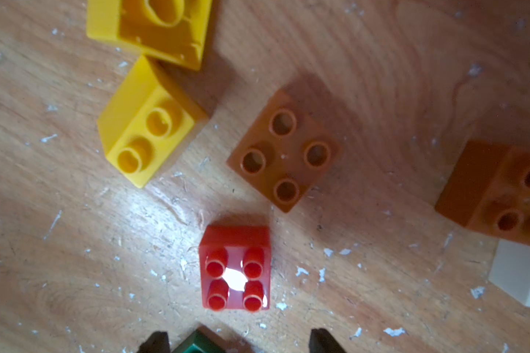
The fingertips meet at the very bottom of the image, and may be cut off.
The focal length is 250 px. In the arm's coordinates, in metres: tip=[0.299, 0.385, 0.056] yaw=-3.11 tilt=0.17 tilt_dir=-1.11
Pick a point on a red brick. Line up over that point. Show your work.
Red brick: at (235, 268)
Spot straight below the gripper: (243, 310)
Error right in the picture ~ -0.004 m
Error up in the picture ~ 0.018 m
Picture right, in the arm's axes = (cos(yaw), sin(yaw)) = (cos(-3.11), sin(-3.11)) = (-1.000, -0.032)
Picture up, in the arm's axes = (-sin(yaw), cos(yaw)) = (0.032, -1.000)
Move = error right * picture right + error up * picture up = -0.004 * (-1.000, -0.032) + 0.018 * (0.032, -1.000) = (0.005, -0.018) m
Goal = tip + move = (0.299, 0.385) + (0.005, -0.018) = (0.304, 0.367) m
Length of the move = sqrt(0.005**2 + (-0.018)**2) = 0.019 m
Lined up before the move (within 0.02 m)? 0.019 < 0.02, so yes
